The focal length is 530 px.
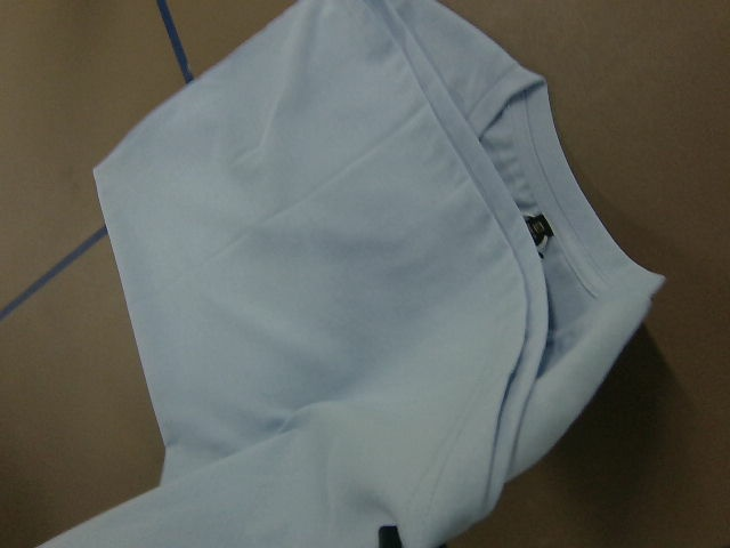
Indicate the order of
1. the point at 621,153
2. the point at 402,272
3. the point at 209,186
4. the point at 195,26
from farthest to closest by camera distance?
the point at 195,26
the point at 209,186
the point at 402,272
the point at 621,153

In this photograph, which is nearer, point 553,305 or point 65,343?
point 553,305

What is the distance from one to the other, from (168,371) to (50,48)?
0.416 meters

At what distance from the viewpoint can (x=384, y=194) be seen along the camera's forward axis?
0.366 metres

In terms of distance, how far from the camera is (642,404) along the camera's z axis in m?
0.278

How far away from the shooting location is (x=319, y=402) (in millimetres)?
362

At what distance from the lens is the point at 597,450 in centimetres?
28.5

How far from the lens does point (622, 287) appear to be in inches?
11.23

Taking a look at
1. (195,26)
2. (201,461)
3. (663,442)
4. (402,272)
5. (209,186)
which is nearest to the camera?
(663,442)

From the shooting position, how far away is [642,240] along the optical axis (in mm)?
289

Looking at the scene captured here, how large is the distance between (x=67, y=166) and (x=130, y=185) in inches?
4.22

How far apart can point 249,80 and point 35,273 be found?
309 mm

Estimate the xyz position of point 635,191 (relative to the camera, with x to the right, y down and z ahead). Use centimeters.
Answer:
(15.0, -4.5, 29.4)

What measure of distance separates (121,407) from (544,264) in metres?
0.371

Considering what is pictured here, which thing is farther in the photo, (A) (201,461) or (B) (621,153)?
(A) (201,461)

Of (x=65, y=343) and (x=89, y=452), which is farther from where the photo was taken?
(x=65, y=343)

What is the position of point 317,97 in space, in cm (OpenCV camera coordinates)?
(-3.7, -13.4, 40.5)

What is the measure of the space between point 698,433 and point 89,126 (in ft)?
1.881

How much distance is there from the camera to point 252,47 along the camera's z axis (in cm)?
44.4

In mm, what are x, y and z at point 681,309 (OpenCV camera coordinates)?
(165, 20, 276)

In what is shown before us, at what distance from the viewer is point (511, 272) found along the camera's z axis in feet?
1.040

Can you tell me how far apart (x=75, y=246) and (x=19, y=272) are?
0.304ft

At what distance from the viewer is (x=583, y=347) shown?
265 millimetres
